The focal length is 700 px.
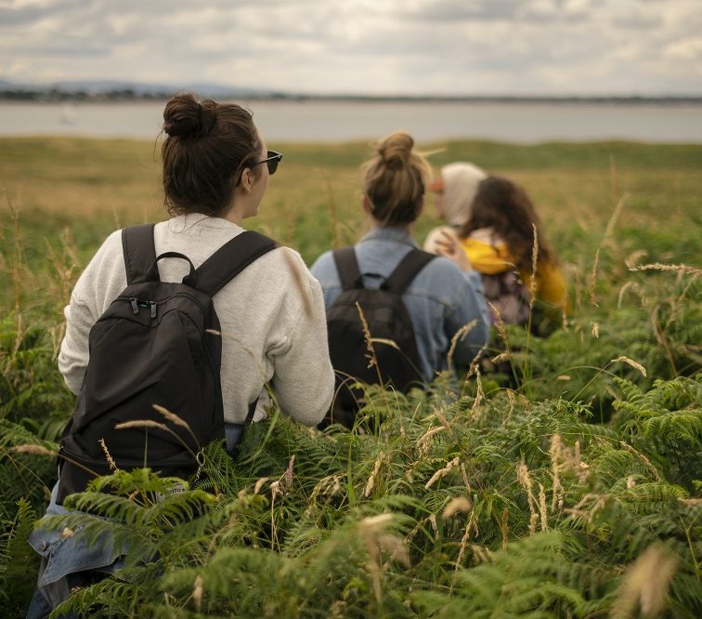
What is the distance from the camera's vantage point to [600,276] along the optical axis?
19.0 ft

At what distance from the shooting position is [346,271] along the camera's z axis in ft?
15.0

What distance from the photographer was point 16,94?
6.38 m

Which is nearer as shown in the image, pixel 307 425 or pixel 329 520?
pixel 329 520

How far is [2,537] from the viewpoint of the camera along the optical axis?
3361 millimetres

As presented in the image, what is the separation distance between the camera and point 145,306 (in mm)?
2576

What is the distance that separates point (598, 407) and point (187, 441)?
9.06 feet

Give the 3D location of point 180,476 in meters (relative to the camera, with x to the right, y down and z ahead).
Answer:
(-0.63, 0.62, 2.59)

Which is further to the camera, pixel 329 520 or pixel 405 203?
pixel 405 203

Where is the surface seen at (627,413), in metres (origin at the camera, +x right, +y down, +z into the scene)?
(1.37, 0.51, 3.48)

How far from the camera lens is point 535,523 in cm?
235

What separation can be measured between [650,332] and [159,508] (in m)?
3.43

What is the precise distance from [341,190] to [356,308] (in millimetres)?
30136

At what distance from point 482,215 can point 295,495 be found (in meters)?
3.80

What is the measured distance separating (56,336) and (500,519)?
2963 mm

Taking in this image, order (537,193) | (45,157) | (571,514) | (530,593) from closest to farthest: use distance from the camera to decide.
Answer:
(530,593) < (571,514) < (537,193) < (45,157)

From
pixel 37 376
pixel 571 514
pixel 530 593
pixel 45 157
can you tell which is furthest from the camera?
pixel 45 157

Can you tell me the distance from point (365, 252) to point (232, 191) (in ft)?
5.99

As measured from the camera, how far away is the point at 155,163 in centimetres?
319

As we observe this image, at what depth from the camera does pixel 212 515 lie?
89.4 inches

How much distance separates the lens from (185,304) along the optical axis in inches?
101

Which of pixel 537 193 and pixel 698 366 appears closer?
pixel 698 366

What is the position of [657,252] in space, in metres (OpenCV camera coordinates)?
(3.45, -0.64, 7.86)
